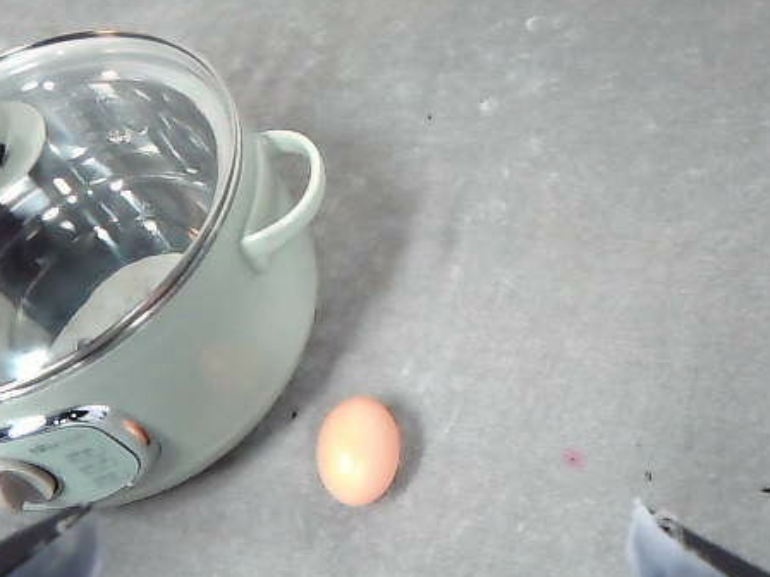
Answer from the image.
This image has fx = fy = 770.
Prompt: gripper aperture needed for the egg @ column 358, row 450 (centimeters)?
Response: approximately 4.2 cm

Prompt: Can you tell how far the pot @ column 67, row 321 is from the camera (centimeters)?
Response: approximately 49.1 cm

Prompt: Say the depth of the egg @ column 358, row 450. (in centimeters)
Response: approximately 38.4 cm

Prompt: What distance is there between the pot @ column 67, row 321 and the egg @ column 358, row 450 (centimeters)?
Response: approximately 22.6 cm

